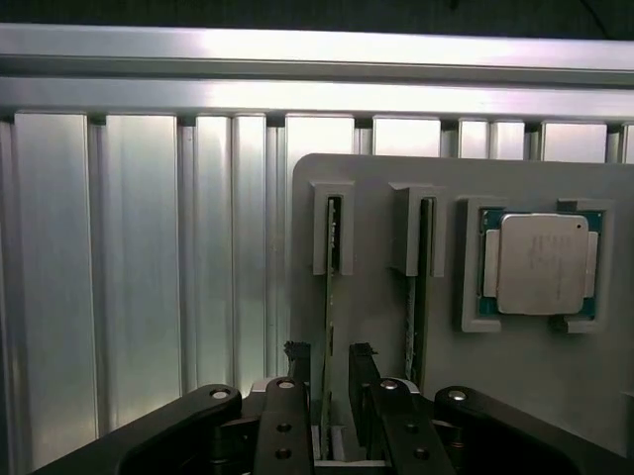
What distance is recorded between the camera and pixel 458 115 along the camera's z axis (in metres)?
0.180

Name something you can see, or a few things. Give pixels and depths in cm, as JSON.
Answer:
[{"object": "grey fixture plate", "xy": [377, 198], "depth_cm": 17.3}, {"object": "square silver CPU", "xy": [539, 262], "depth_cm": 16.3}]

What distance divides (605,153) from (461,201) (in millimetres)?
82

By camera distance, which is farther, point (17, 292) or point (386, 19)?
point (386, 19)

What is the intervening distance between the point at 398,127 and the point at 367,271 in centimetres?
6.8

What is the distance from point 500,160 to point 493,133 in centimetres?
1.6

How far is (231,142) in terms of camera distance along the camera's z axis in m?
0.179

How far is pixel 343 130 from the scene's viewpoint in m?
0.178

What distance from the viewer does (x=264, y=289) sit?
0.603ft

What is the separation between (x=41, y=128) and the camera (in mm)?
173

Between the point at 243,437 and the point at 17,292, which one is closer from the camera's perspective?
the point at 243,437

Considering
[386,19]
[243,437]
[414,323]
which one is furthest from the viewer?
[386,19]

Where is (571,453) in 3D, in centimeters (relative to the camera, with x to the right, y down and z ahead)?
(4.9, 4.1, 7.5)

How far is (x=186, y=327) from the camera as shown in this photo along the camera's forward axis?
18.4 cm

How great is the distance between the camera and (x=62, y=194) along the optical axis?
176 millimetres

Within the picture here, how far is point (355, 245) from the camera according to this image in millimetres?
173

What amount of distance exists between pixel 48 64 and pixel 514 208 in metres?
0.218

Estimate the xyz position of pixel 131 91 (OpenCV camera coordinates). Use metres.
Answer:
(-0.083, -0.068, 0.174)
